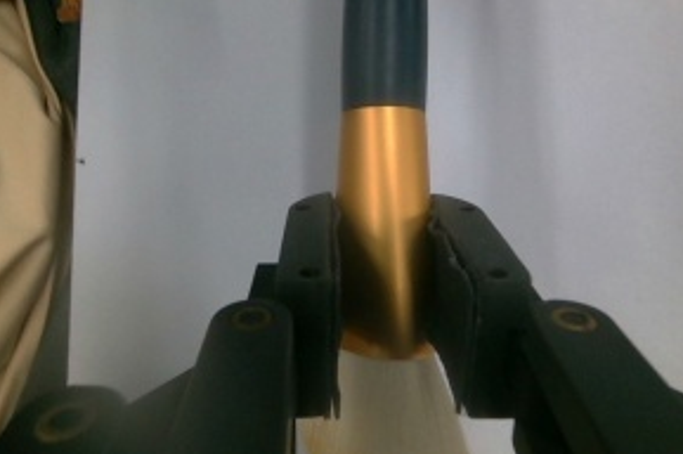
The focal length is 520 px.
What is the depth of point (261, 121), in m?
0.169
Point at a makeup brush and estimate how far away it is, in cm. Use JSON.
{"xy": [388, 445], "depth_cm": 7.7}
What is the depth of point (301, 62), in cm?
17.0
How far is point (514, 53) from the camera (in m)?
0.164
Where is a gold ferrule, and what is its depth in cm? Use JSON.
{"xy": [381, 192], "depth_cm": 8.1}
